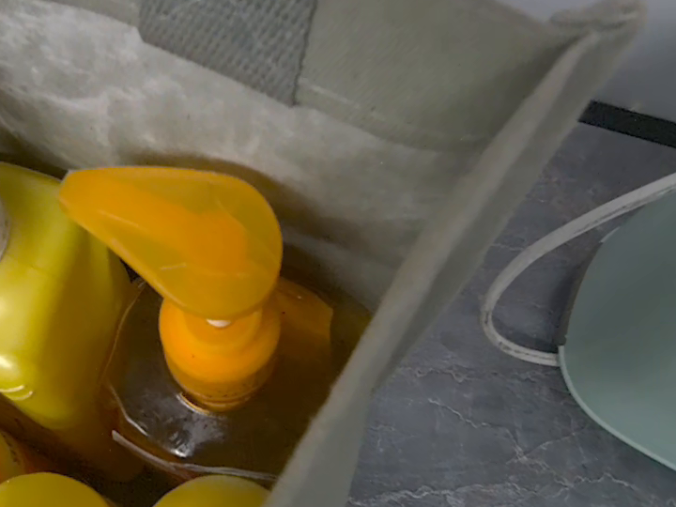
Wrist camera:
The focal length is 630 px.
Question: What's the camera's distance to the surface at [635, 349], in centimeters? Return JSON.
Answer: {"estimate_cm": 34.3}

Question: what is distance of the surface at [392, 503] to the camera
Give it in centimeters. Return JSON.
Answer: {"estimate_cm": 37.4}

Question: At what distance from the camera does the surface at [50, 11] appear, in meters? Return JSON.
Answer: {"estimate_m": 0.137}

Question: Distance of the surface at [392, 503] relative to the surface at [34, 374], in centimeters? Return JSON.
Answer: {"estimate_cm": 25.4}

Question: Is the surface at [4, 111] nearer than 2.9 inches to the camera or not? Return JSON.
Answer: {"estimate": false}

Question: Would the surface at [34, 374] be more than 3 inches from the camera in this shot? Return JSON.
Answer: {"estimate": true}

